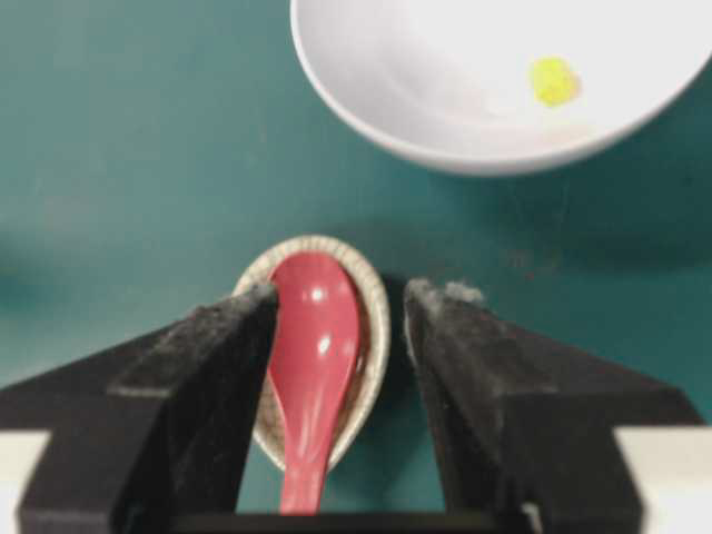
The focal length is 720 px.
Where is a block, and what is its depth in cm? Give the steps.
Location: (553, 79)
Edge pixels: (533, 88), (573, 72)
Apparent span = sqrt((573 - 533)**2 + (88 - 72)**2) = 43 px
Physical span ~ 1.7 cm
Depth = focal length * physical span / apparent span = 720 * 1.7 / 43 = 28.5 cm
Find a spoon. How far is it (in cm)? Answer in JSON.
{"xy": [317, 335], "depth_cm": 26.3}
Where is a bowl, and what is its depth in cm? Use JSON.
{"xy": [367, 101], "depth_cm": 27.2}
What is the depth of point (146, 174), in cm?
33.5
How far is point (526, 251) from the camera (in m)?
0.281
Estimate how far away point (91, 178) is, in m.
0.341
